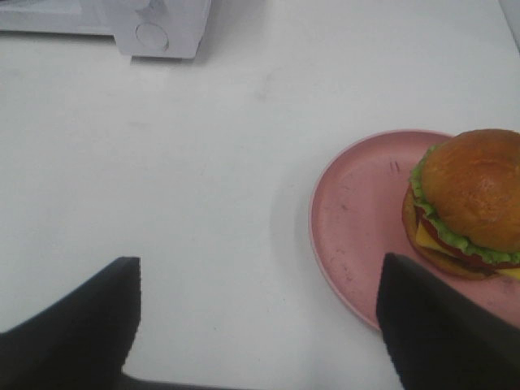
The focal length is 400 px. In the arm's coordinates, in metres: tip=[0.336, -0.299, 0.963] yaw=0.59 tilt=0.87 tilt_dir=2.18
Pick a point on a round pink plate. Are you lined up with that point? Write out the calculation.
Round pink plate: pixel (357, 220)
Where the gripper would land if lowered straight down: (258, 362)
Error right in the image ≈ 0.092 m
Error up in the image ≈ 0.119 m
Image right, in the arm's axes = (cos(yaw), sin(yaw)) = (cos(0.59), sin(0.59)) = (0.831, 0.556)
Image up, in the arm's axes = (-sin(yaw), cos(yaw)) = (-0.556, 0.831)
Move = error right × image right + error up × image up = 0.092 × (0.831, 0.556) + 0.119 × (-0.556, 0.831) = (0.010, 0.150) m
Goal = tip + move = (0.336, -0.299) + (0.010, 0.150) = (0.346, -0.149) m
Length of the move = √(0.010² + 0.150²) = 0.150 m
Lined up (within 0.02 m)? 0.150 ≥ 0.02, so no
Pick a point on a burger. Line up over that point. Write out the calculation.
Burger: pixel (471, 204)
Where the gripper would land if lowered straight down: (258, 362)
Error right in the image ≈ 0.152 m
Error up in the image ≈ 0.096 m
Image right, in the arm's axes = (cos(yaw), sin(yaw)) = (cos(0.59), sin(0.59)) = (0.831, 0.556)
Image up, in the arm's axes = (-sin(yaw), cos(yaw)) = (-0.556, 0.831)
Move = error right × image right + error up × image up = 0.152 × (0.831, 0.556) + 0.096 × (-0.556, 0.831) = (0.073, 0.164) m
Goal = tip + move = (0.336, -0.299) + (0.073, 0.164) = (0.409, -0.135) m
Length of the move = √(0.073² + 0.164²) = 0.180 m
Lined up to begin with (within 0.02 m)? 0.180 ≥ 0.02, so no
